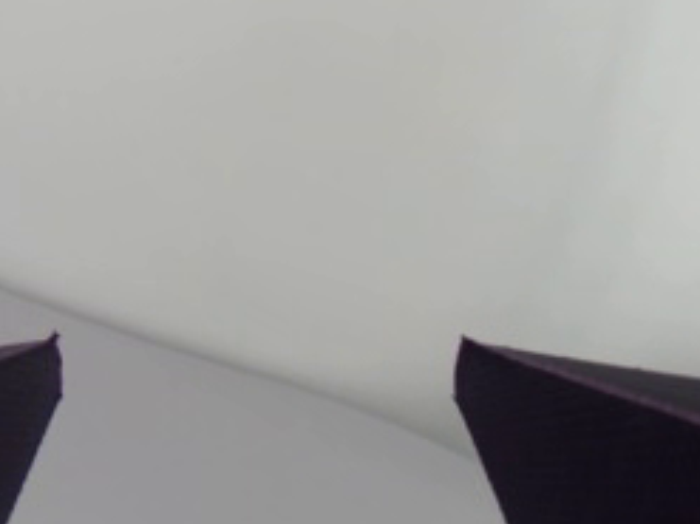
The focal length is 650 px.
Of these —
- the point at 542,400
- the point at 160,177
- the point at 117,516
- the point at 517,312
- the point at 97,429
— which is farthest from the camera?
the point at 517,312

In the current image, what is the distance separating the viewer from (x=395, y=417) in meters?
0.810

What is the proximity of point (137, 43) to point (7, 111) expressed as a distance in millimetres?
164

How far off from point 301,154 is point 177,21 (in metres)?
0.192

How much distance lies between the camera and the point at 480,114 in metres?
0.691

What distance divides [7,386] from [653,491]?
80mm

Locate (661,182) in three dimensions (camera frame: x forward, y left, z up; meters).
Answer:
(0.759, -0.404, 0.091)

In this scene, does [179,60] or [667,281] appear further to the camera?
[667,281]

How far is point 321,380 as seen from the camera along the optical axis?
77.4 cm

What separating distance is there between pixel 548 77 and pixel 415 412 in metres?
0.438

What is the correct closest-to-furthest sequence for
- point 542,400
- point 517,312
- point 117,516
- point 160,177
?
1. point 542,400
2. point 117,516
3. point 160,177
4. point 517,312

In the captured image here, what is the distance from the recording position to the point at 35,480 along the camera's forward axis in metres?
0.428

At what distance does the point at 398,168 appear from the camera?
697 millimetres

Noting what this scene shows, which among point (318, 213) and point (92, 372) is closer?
point (92, 372)

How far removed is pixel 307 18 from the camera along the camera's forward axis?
62.7cm

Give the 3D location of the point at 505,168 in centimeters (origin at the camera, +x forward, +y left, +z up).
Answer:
(71.8, -17.9, 10.3)

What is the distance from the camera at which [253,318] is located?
28.82 inches

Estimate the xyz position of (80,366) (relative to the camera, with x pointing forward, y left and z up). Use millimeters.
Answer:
(598, 264, -110)

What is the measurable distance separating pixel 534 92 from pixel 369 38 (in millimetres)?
199

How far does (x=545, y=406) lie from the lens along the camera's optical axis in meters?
0.080

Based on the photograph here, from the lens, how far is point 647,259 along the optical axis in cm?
79.3

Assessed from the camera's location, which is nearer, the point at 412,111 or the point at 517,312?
the point at 412,111

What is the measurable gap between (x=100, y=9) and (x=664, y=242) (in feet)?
2.436
